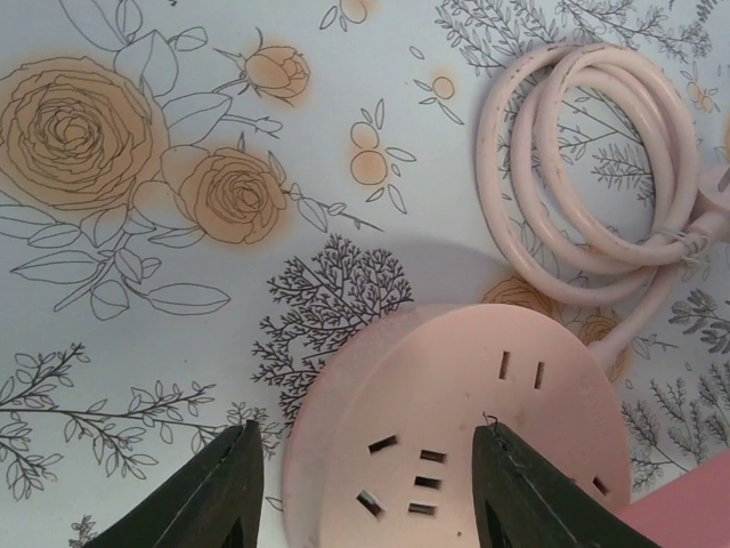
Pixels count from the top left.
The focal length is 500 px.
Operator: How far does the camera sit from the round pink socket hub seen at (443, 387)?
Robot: 122 mm
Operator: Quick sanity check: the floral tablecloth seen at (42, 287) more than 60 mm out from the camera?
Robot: Yes
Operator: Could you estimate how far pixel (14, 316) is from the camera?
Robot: 112 mm
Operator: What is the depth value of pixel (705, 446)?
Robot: 211 mm
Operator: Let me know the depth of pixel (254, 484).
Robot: 91 mm
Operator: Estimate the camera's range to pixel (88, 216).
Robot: 120 mm
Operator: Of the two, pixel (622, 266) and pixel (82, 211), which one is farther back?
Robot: Pixel (622, 266)
